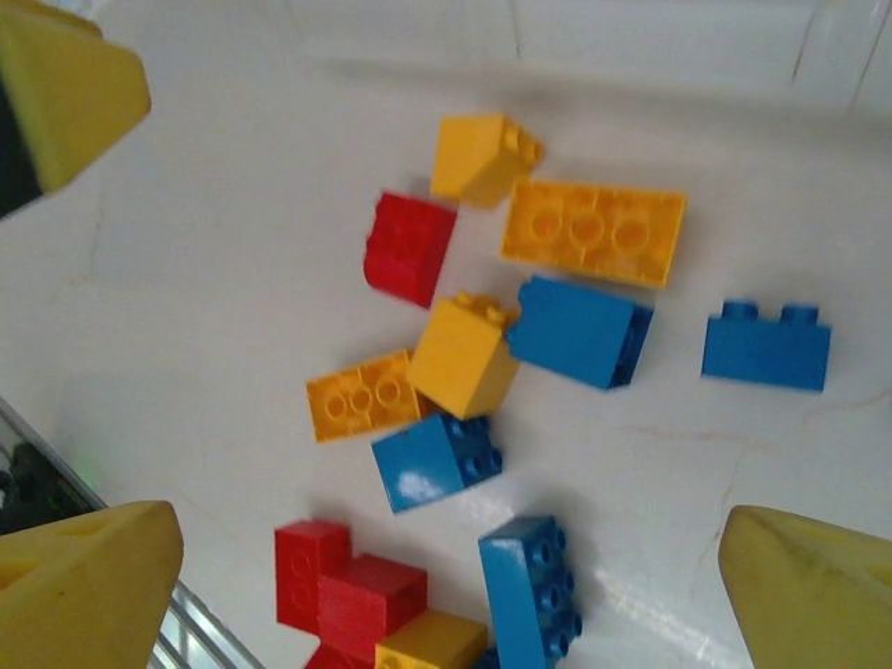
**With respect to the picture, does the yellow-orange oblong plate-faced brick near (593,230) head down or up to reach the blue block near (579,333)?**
down

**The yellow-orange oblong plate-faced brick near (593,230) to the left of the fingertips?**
nope

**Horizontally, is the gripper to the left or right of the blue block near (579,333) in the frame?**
left

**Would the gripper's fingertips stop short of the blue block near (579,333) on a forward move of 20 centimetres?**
nope

